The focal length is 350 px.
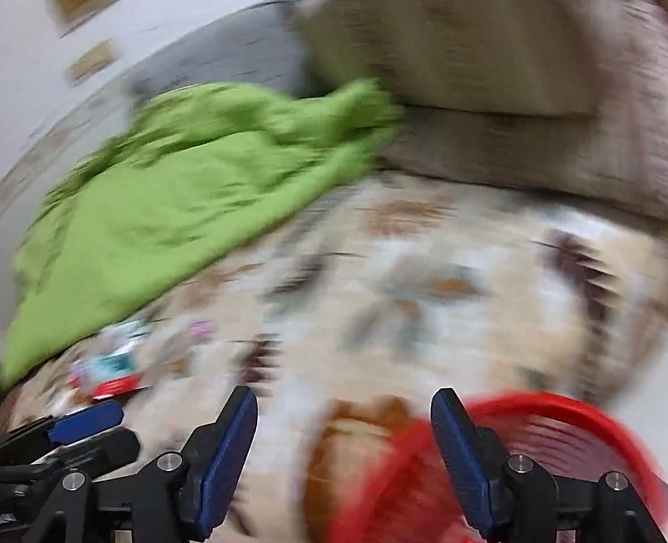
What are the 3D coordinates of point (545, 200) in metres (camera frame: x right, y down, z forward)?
(0.269, -0.097, 0.383)

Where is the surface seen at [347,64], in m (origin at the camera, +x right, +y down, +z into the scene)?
(0.029, -0.486, 0.713)

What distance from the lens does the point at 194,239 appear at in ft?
2.344

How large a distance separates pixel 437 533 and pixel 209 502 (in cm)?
19.0

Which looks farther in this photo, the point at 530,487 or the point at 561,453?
the point at 561,453

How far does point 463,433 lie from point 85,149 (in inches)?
48.50

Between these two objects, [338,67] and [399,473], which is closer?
[399,473]

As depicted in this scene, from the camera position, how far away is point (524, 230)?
1.167 ft

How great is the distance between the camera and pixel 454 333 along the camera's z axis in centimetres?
29.3

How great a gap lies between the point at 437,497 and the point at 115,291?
742mm

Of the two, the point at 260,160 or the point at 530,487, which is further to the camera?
the point at 260,160

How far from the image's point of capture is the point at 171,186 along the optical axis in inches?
30.15

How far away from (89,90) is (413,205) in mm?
1065

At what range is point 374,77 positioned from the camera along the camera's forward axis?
2.226 ft

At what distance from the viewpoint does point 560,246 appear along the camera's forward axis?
1.023 ft

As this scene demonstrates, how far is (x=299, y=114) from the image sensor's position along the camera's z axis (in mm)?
744

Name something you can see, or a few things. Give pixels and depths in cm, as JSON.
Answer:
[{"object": "rumpled lime green blanket", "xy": [179, 205], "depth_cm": 75.4}, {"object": "round red slatted plastic basket", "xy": [390, 524], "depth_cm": 18.3}]

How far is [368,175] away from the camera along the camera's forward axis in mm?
722
